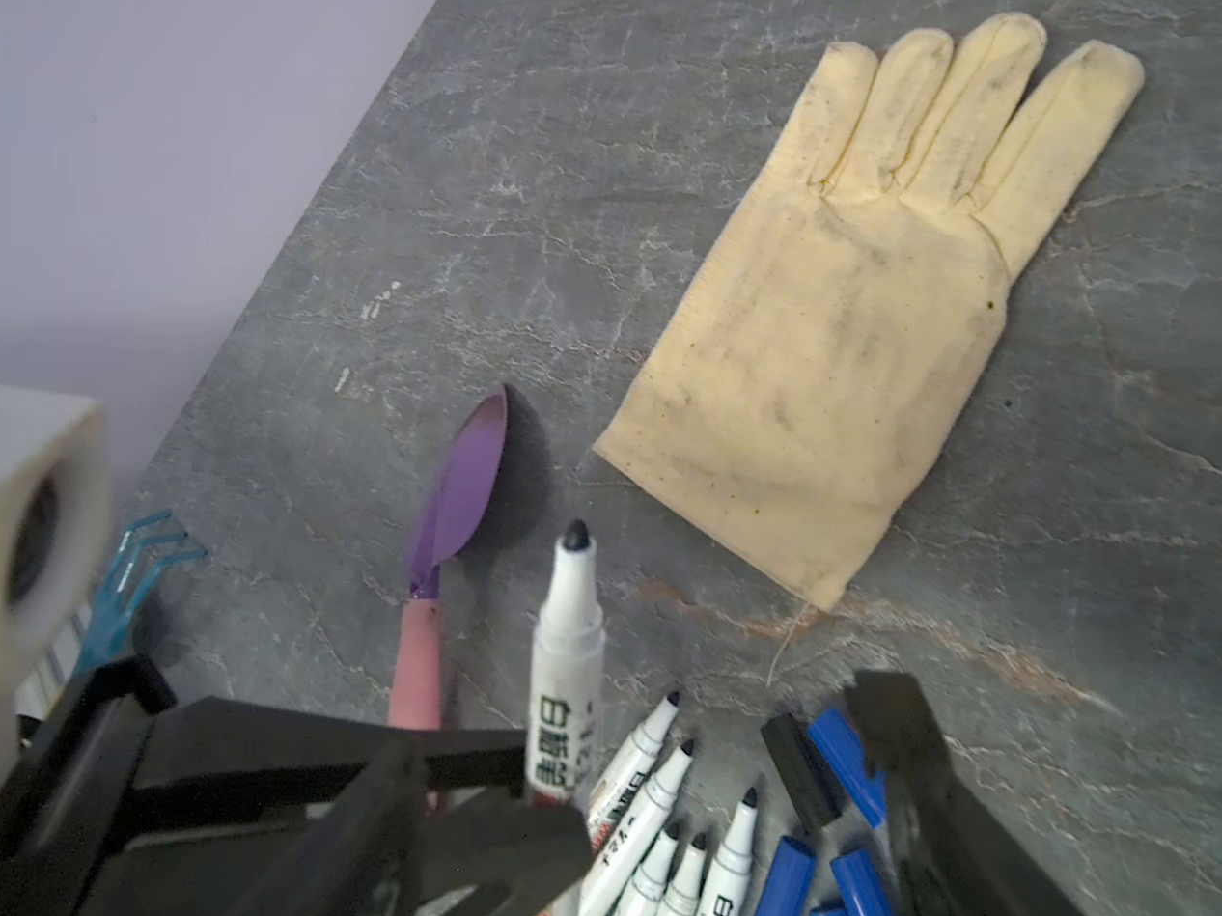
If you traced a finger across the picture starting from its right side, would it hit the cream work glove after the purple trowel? No.
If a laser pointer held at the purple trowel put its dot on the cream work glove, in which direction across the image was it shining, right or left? Right.
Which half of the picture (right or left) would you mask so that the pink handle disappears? Left.
